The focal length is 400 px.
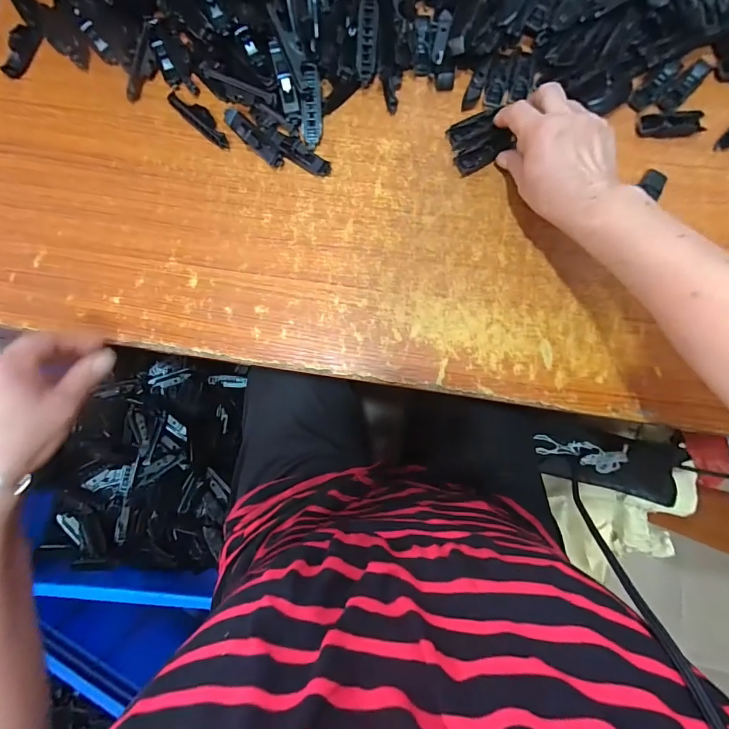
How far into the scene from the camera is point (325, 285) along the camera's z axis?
1.308 ft

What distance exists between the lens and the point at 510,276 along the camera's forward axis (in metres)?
0.405

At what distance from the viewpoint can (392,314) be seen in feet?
1.307

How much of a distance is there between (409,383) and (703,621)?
980 millimetres

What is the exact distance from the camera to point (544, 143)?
33.1 centimetres

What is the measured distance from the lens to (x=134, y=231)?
39.6 cm

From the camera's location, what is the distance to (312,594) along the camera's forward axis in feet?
0.820

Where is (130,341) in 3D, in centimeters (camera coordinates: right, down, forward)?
(-22.7, -2.3, 38.1)

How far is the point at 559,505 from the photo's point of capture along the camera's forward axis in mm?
725

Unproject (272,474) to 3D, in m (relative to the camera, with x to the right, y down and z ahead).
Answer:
(-0.104, 0.123, 0.459)

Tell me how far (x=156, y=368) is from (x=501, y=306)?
23.73 inches

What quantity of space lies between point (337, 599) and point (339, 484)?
0.214 metres

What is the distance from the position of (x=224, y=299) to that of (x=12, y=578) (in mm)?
264

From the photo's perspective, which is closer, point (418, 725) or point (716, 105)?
point (418, 725)

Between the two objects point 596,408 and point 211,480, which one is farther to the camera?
point 211,480

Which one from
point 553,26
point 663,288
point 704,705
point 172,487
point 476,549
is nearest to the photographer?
point 704,705

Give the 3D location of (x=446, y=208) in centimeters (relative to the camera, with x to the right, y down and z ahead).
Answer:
(8.3, -16.0, 40.9)

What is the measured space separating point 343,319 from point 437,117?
0.781 ft

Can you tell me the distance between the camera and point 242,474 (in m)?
0.478

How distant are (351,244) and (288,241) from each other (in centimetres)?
6.4

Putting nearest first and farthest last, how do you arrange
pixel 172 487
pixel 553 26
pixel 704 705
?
pixel 704 705
pixel 553 26
pixel 172 487

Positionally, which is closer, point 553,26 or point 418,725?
point 418,725

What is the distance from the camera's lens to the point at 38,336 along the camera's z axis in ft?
1.013
